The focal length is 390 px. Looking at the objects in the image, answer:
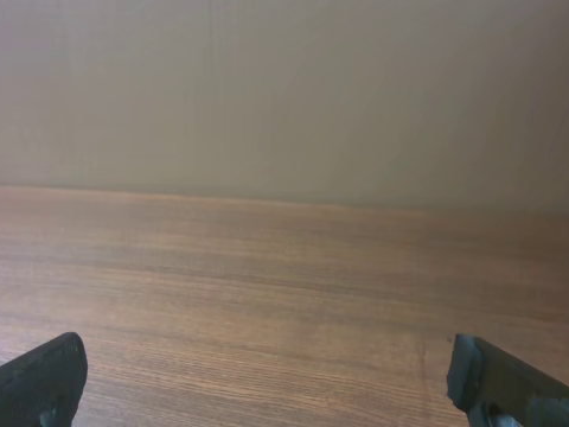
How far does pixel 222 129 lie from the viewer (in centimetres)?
61.9

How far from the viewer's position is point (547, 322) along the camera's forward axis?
0.37 m

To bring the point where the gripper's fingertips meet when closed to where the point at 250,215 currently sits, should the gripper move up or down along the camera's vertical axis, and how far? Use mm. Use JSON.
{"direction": "up", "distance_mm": 32}

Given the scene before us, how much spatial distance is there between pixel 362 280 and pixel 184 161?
0.38 metres

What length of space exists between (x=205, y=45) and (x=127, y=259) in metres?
0.33

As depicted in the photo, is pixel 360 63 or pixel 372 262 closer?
pixel 372 262

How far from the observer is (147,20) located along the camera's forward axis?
56.3cm

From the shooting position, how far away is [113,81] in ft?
2.01

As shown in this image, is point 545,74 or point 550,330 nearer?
point 550,330

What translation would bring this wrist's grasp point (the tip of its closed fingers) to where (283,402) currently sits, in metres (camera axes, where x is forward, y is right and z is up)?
(0.199, 0.002, -0.110)

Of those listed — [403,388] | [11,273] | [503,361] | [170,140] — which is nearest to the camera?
[503,361]

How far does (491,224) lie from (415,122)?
0.597 feet

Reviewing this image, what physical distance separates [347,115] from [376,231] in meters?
0.18

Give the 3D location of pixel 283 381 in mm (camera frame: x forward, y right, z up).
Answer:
(311, -1, -136)

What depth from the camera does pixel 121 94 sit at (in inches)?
24.38

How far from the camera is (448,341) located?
351mm

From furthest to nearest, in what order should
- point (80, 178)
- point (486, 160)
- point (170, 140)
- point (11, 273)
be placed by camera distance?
point (80, 178) → point (170, 140) → point (486, 160) → point (11, 273)

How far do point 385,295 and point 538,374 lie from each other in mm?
348

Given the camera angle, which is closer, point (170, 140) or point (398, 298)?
point (398, 298)

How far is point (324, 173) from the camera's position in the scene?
0.62m

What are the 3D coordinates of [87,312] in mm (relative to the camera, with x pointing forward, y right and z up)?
(387, -202, -101)

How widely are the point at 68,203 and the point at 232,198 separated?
279 mm

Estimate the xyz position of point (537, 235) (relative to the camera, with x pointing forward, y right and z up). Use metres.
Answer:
(0.525, 0.342, -0.029)

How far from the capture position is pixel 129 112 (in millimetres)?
630

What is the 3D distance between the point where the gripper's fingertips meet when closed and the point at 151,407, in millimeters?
245

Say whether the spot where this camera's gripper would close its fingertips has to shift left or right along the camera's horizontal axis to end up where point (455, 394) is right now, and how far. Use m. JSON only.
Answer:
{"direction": "right", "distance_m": 0.045}

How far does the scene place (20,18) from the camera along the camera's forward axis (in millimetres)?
590
